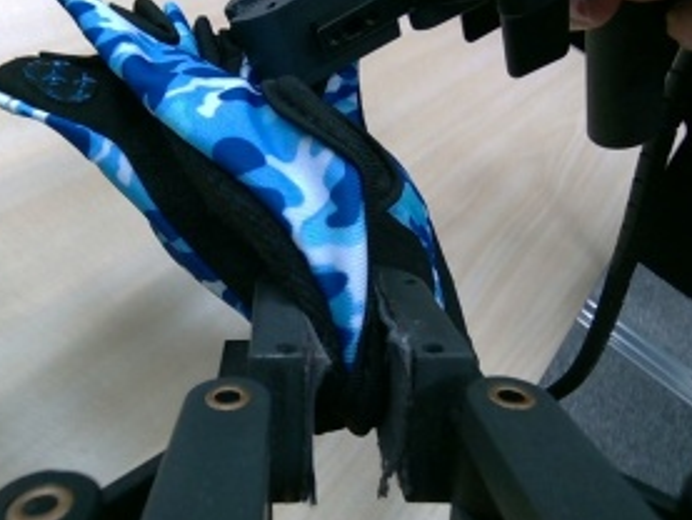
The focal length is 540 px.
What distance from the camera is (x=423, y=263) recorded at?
0.363ft

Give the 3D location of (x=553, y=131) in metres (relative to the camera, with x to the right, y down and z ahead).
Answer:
(0.131, -0.082, 0.362)

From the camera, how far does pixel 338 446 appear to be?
0.593ft

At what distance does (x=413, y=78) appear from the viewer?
13.68 inches

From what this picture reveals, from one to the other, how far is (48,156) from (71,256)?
53 mm

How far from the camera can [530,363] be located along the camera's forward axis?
9.22 inches

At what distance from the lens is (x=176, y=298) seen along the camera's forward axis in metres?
0.193

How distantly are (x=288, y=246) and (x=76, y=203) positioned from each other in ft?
0.489

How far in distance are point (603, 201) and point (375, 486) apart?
0.233 metres

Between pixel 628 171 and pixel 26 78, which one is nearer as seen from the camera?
pixel 26 78

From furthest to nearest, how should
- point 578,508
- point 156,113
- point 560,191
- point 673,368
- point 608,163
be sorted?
point 673,368 > point 608,163 > point 560,191 > point 156,113 > point 578,508

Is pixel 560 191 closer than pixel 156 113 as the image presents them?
No

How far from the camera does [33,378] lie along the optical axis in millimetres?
158

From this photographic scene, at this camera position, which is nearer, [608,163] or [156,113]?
[156,113]

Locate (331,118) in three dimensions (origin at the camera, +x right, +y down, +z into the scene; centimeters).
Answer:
(-0.3, -2.4, 9.4)

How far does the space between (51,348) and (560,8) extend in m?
0.180

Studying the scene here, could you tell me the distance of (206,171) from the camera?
3.59 inches

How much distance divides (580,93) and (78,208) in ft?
1.162

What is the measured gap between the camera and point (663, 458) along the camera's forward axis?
1.087 meters

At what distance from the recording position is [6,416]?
149 mm

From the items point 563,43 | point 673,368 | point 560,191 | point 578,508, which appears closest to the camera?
point 578,508

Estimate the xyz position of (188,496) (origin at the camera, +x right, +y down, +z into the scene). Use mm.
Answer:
(-15, 23, 51)

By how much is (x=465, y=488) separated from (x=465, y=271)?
7.41 inches
